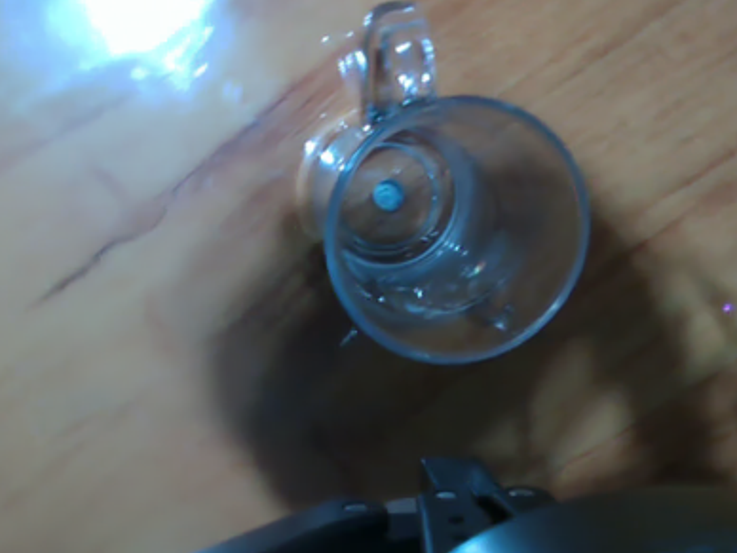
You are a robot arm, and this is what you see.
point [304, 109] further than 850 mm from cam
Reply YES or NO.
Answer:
NO
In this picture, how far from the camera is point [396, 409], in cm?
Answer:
about 44 cm
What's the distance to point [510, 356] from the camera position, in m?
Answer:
about 0.45 m
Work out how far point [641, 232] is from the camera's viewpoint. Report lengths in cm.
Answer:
about 45 cm
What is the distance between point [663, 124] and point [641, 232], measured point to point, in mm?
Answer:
about 54 mm
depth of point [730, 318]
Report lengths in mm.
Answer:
about 467 mm
